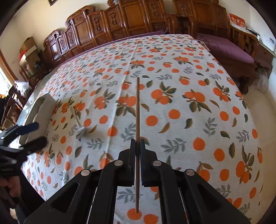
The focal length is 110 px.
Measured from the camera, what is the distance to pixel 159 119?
18.0cm

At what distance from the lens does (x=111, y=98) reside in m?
0.238

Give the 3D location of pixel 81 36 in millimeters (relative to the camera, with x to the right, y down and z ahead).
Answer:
(-768, -1090, 991)

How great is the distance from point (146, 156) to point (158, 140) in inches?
2.91

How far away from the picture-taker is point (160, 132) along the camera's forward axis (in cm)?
16.6

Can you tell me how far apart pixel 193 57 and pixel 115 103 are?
0.285 meters

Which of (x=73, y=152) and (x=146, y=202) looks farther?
(x=73, y=152)

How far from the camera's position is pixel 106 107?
22.7 centimetres

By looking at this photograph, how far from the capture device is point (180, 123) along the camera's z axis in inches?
6.53

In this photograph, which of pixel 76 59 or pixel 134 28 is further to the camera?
pixel 134 28

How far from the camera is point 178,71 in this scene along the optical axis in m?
0.241

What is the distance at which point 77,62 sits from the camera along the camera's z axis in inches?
20.66

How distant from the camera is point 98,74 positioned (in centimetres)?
32.8

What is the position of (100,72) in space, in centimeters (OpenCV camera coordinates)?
(-13.0, -15.2, 33.2)

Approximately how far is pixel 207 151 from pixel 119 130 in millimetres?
150

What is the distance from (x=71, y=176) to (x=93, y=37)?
1487 mm

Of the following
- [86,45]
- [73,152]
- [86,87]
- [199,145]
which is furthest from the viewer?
[86,45]
